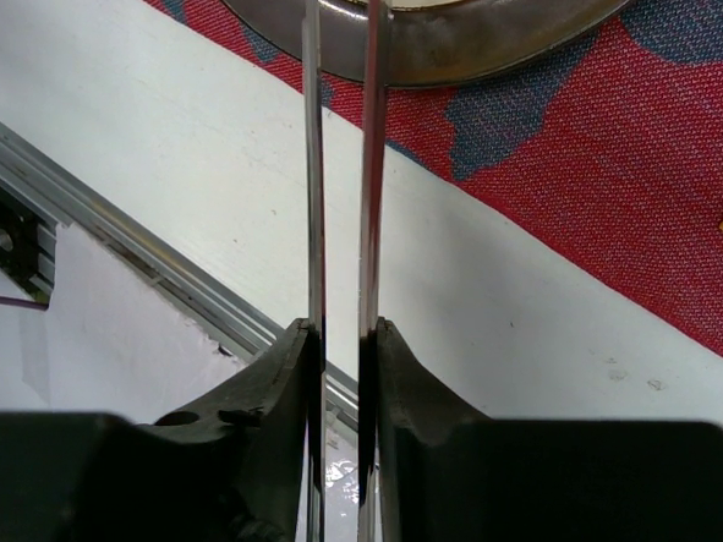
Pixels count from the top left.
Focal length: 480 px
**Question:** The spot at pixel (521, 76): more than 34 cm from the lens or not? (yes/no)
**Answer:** No.

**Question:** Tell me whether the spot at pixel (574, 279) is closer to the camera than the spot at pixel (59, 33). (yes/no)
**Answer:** Yes.

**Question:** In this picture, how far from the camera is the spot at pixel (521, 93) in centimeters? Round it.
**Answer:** Its depth is about 17 cm.

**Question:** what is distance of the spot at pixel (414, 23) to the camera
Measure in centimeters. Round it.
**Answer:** It's about 17 cm away.

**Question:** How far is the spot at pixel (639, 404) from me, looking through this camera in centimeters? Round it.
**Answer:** Depth: 21 cm.

